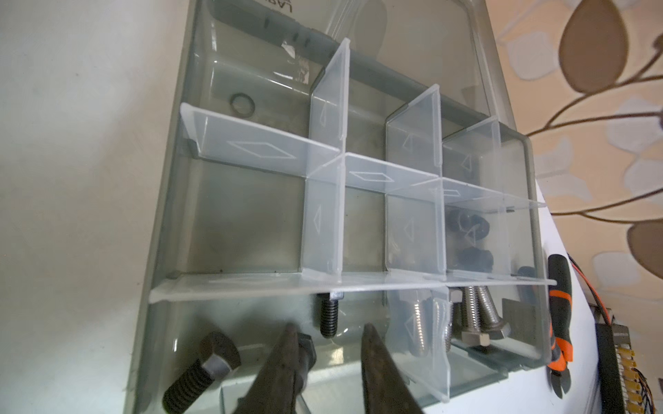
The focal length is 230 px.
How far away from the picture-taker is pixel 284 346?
7.9cm

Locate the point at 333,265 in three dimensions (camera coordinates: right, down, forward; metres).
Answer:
(0.001, 0.027, 0.114)

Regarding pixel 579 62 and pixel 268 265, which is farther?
pixel 579 62

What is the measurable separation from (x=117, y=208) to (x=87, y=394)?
0.084 meters

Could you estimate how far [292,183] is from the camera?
0.165 metres

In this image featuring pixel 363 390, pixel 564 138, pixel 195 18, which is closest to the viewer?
pixel 363 390

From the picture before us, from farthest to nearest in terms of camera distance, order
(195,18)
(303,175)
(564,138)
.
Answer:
(564,138) > (303,175) > (195,18)

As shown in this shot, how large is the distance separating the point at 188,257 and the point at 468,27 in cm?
39.1

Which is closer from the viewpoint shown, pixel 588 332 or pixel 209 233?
pixel 209 233

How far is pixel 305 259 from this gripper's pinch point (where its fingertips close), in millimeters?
62

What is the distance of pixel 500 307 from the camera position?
0.239 meters

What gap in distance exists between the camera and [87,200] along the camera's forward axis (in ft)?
0.385

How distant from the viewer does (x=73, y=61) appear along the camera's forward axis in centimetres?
12.1

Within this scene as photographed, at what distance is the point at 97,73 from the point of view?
0.125 meters

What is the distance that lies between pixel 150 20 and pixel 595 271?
0.648 meters

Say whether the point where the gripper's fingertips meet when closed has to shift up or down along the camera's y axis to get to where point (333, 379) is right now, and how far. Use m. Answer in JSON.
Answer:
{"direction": "down", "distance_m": 0.063}

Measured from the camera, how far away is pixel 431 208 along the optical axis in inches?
6.16

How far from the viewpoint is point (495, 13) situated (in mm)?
345

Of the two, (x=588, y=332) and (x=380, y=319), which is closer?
(x=380, y=319)

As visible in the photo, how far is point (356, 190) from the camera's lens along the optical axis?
0.189 metres

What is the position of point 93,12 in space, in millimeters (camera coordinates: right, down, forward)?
(-132, -100, 128)

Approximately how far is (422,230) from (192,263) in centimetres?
14.6

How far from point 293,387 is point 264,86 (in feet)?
0.548

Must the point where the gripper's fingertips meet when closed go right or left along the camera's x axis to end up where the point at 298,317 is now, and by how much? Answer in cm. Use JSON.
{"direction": "left", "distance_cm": 2.1}

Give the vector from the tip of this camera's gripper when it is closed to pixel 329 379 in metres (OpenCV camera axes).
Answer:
(0.000, 0.062, 0.068)

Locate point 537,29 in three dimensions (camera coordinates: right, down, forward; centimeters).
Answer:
(28.5, -22.8, 31.8)

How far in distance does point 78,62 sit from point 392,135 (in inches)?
7.99
